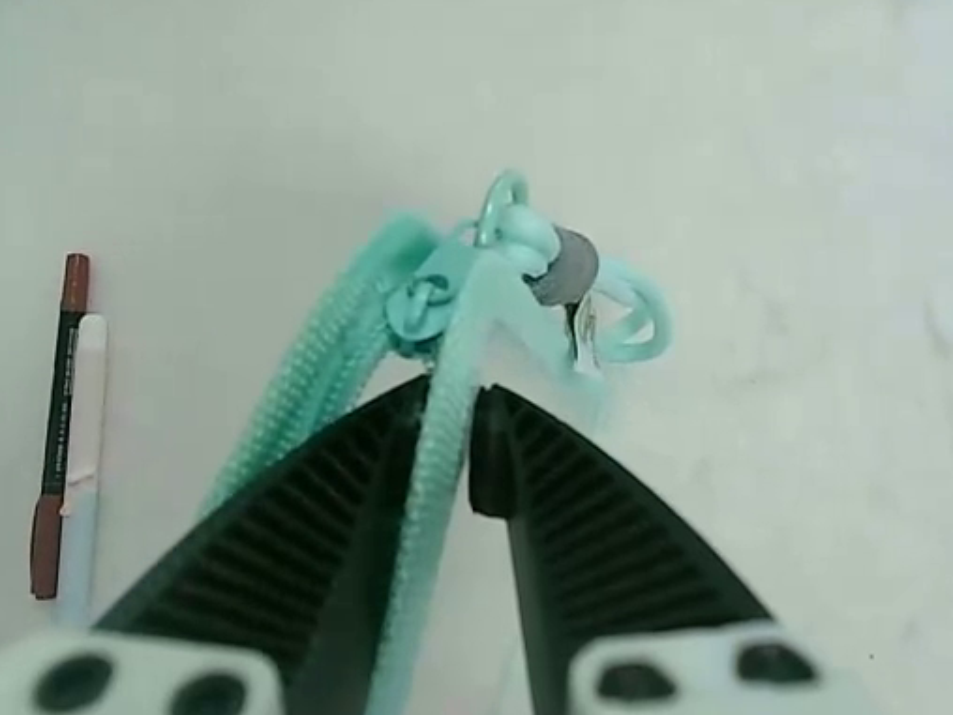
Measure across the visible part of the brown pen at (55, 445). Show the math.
Real size ~ 12.7 cm
Edges: (40, 598), (76, 254)
Apparent size = sqrt((76 - 40)**2 + (598 - 254)**2) = 346 px
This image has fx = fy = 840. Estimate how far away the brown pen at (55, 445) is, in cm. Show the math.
Distance = focal length * real size / apparent size = 840 * 12.7 / 346 = 30.8 cm
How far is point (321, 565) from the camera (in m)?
0.10
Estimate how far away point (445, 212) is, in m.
0.30
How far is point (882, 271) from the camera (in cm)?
26.7
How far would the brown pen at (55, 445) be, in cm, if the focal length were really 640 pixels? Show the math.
Distance = focal length * real size / apparent size = 640 * 12.7 / 346 = 23.5 cm
